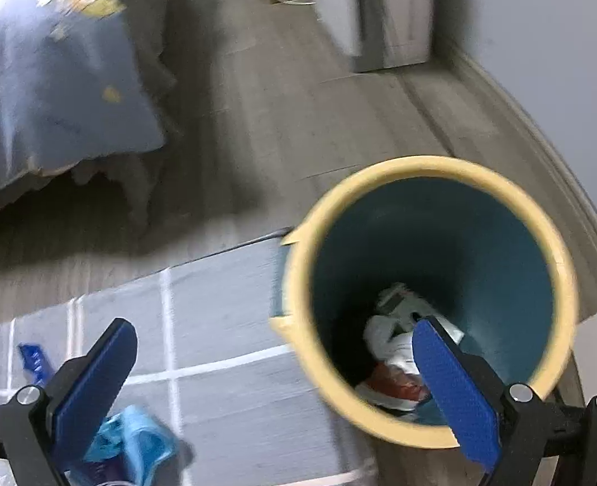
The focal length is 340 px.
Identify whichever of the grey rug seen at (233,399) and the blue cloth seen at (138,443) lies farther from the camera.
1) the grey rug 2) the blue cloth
1) the grey rug
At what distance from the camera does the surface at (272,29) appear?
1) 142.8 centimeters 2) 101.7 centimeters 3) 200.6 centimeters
2) 101.7 centimeters
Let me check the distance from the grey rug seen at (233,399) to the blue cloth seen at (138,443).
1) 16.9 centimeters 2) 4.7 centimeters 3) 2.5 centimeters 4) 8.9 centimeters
4) 8.9 centimeters
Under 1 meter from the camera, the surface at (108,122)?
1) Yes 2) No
1) Yes
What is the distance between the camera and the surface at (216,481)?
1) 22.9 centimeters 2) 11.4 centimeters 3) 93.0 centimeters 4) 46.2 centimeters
1) 22.9 centimeters
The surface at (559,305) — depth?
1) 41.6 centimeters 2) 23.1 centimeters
2) 23.1 centimeters
